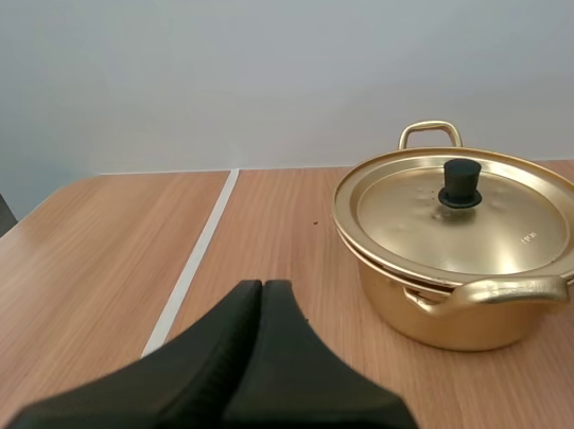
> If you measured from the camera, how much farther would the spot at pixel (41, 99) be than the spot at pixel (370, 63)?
~6.9 centimeters.
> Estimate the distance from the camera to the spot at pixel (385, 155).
~33.3 centimeters.
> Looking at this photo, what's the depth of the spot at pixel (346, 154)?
~48.4 centimeters.
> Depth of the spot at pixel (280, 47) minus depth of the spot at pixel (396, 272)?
~19.6 centimeters.
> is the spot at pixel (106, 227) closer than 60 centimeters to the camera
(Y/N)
Y.
